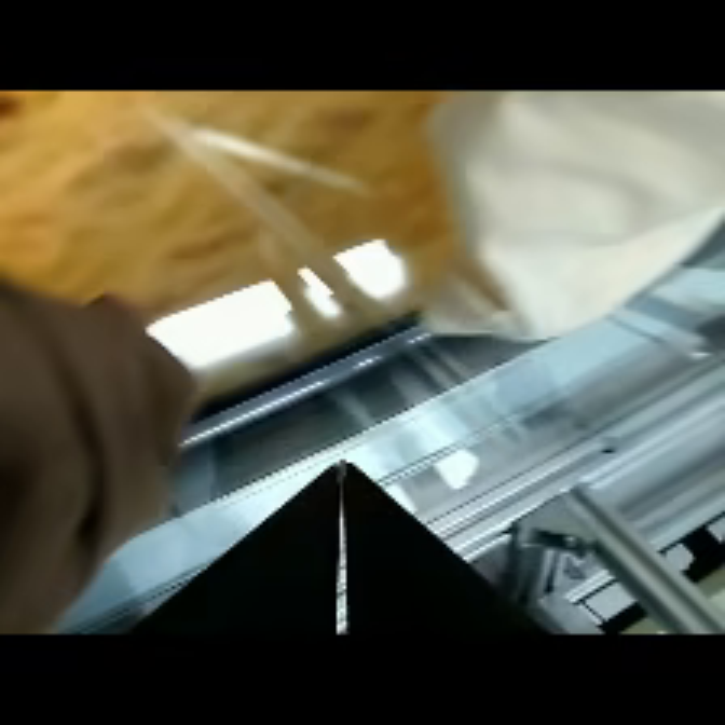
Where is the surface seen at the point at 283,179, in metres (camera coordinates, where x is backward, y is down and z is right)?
(-0.258, -0.065, -0.018)

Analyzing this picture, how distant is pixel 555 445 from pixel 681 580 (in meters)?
0.09

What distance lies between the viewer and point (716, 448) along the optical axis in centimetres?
52.7

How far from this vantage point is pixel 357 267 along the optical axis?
299mm

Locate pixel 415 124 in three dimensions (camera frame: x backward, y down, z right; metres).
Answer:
(-0.269, -0.087, 0.027)

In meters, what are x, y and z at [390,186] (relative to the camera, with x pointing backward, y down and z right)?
(-0.281, -0.069, 0.019)

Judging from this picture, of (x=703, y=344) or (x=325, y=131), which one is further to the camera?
(x=703, y=344)

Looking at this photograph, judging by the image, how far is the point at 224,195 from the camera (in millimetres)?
251

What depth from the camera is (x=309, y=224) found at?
0.903ft

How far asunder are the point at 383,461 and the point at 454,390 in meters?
0.05

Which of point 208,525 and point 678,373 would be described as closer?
point 208,525

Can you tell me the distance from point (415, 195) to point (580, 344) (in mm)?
133

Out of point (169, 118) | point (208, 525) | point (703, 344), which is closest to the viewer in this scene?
point (169, 118)

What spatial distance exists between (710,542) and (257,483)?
0.43 m

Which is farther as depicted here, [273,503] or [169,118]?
[273,503]

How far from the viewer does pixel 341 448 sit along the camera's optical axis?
34.1 centimetres

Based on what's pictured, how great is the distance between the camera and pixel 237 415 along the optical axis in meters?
0.31

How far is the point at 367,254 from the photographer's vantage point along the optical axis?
0.973ft

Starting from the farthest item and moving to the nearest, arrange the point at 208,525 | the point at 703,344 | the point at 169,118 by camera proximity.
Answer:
the point at 703,344 → the point at 208,525 → the point at 169,118

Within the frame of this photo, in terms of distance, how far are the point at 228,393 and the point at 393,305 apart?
0.08 meters

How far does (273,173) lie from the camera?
0.26 m

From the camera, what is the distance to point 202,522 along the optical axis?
325 mm

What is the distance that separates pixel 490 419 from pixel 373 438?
0.213 feet
